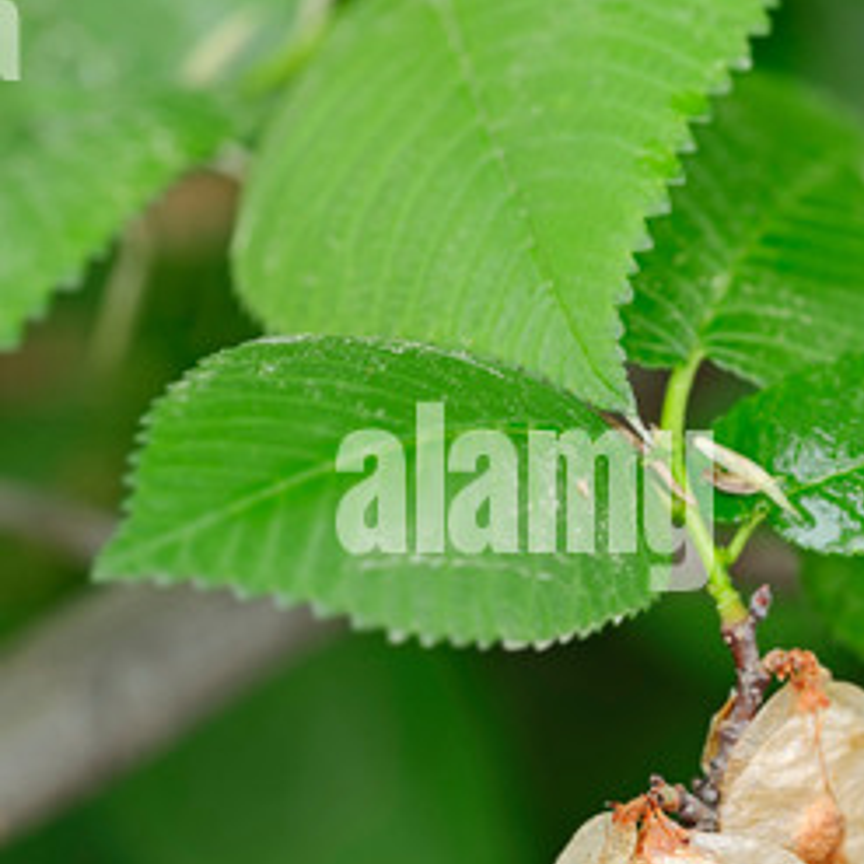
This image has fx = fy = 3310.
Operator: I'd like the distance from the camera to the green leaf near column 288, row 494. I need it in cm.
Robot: around 18.8 cm
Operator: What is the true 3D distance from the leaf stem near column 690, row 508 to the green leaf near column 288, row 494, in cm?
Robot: around 2.6 cm
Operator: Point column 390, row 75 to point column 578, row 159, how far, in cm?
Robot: around 3.5 cm
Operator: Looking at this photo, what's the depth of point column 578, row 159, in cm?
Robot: around 22.4 cm
